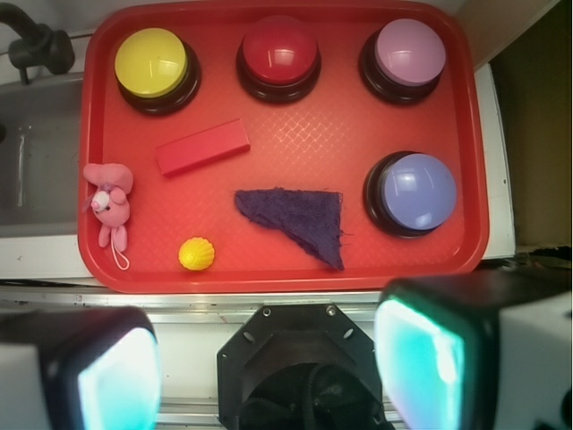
length estimate for the block = 9.1 cm.
distance between the red button at pixel x=278, y=55 and the block at pixel x=201, y=147 = 11.7 cm.
the block width (real) = 3.1 cm.
